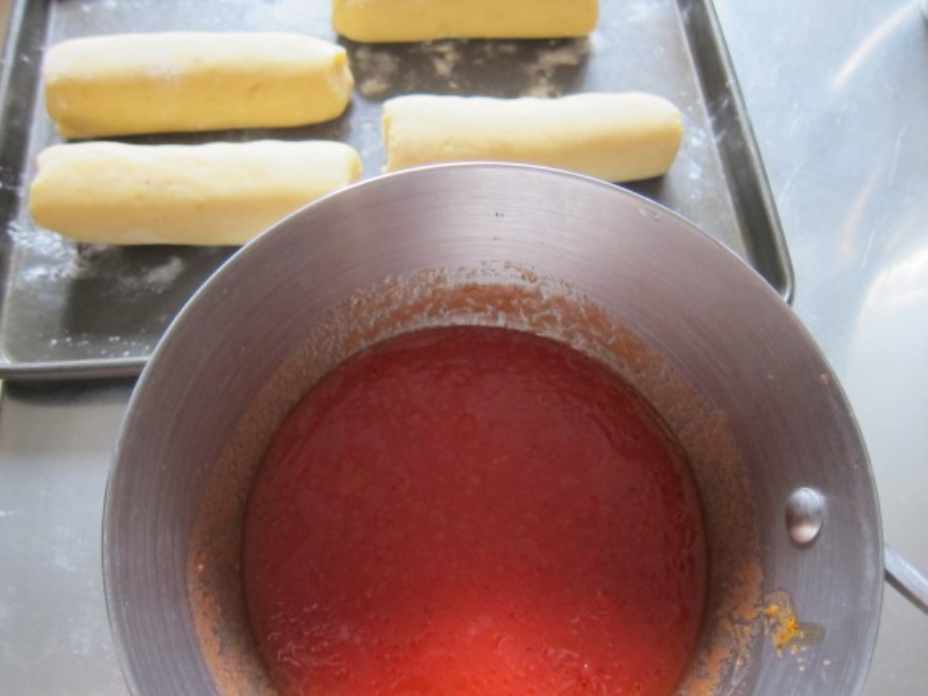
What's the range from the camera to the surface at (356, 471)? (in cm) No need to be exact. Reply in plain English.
The depth is 38 cm.
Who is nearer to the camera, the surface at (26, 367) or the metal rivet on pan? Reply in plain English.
The metal rivet on pan is nearer the lens.
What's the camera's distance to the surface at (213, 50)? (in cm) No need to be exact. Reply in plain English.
That's 46 cm.
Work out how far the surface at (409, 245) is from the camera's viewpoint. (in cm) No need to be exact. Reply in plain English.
Around 38 cm.
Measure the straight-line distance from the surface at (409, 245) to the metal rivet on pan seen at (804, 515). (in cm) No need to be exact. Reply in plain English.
Around 14 cm, point to point.
